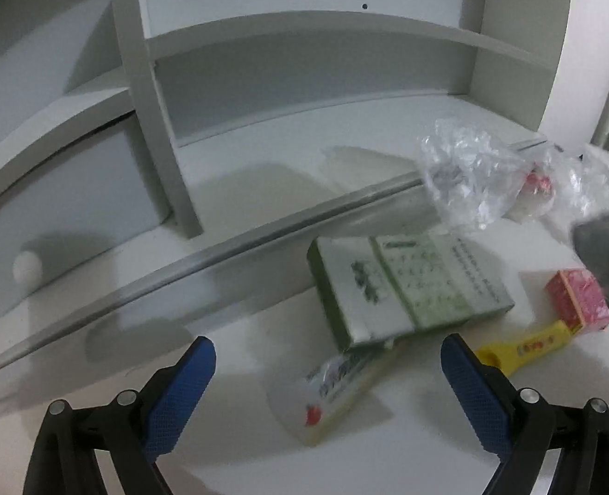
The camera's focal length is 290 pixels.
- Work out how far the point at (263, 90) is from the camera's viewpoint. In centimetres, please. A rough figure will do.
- Looks like 27 cm.
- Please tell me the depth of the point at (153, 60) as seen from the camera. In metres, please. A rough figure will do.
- It's about 0.10 m away.
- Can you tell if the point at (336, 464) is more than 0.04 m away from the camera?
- yes
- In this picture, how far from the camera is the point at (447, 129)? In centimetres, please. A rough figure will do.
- 17 cm, roughly.
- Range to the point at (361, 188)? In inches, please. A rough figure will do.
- Roughly 8 in.
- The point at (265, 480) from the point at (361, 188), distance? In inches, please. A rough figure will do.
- Around 7 in.
